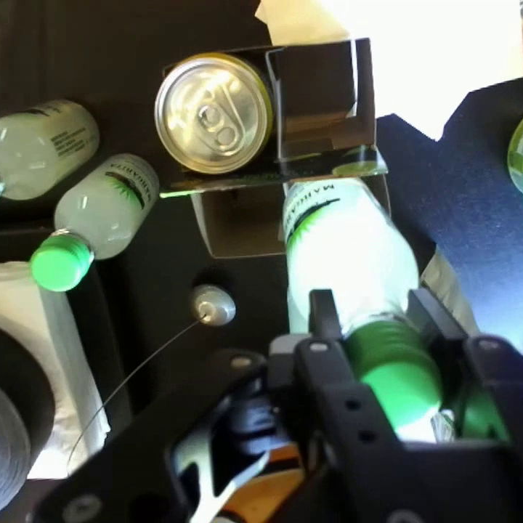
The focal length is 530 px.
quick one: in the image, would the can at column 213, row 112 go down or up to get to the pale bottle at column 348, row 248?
Down.
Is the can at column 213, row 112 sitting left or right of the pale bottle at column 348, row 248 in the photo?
Left.
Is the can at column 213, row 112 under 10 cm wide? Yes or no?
Yes.
